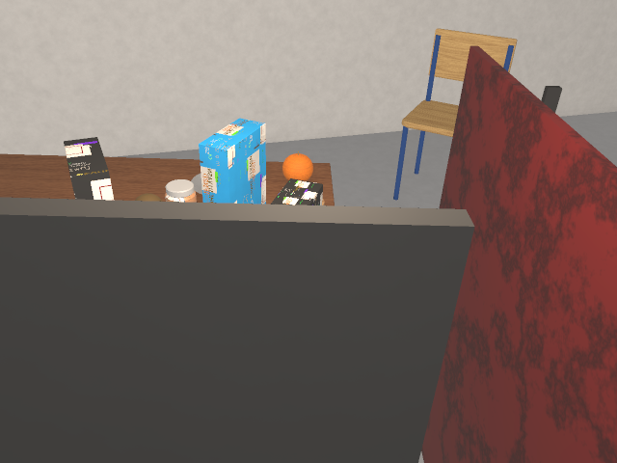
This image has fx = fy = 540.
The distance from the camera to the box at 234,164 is 40.1 inches.
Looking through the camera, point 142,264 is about 12.7 inches away.
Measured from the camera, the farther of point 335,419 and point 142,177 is point 142,177.
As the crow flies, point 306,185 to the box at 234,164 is 6.0 inches.
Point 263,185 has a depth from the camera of 45.8 inches.
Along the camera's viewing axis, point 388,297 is 13.3 inches out.
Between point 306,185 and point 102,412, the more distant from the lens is point 306,185.
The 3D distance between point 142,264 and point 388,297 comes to 6.0 inches.
